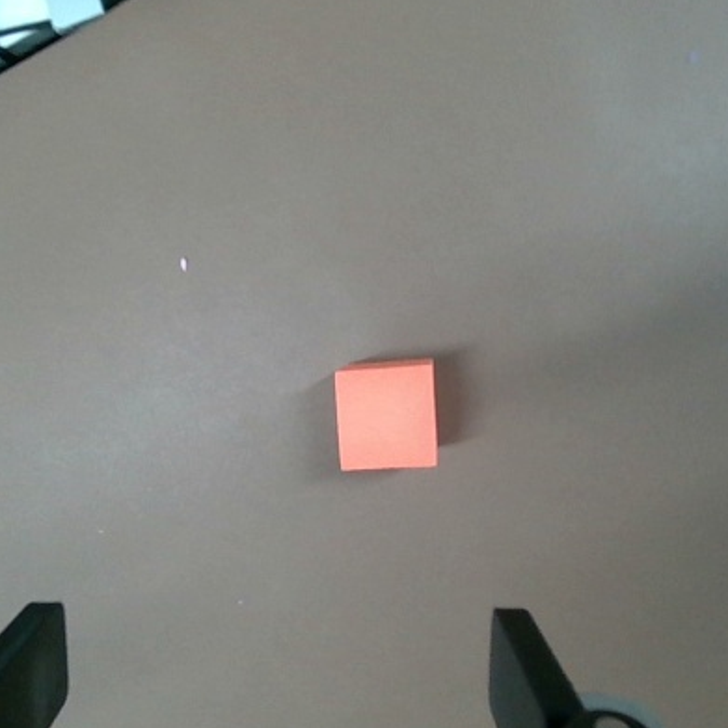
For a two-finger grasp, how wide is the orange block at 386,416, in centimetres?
6.1 centimetres

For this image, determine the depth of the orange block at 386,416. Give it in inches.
17.4 inches

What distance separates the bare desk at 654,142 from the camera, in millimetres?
464 millimetres

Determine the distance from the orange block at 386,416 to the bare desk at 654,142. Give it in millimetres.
249 millimetres

